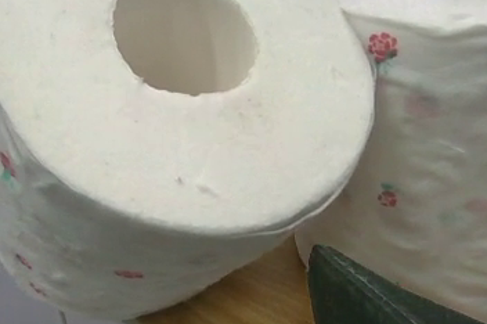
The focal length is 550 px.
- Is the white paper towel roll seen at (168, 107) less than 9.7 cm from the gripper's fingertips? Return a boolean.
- True
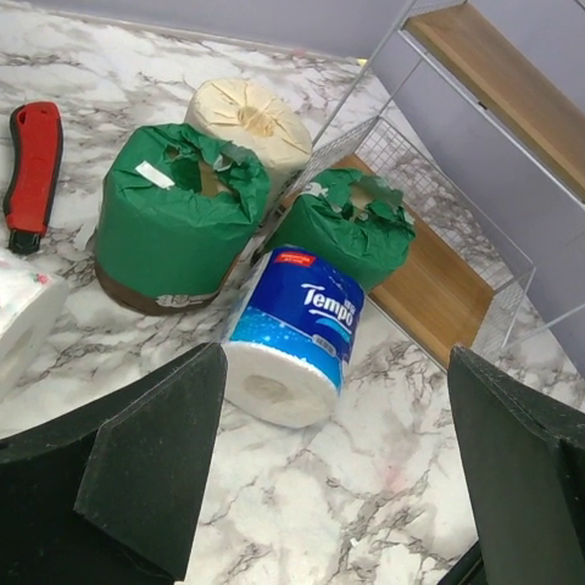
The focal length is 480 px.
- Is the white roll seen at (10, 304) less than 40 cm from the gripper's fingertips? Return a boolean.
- True
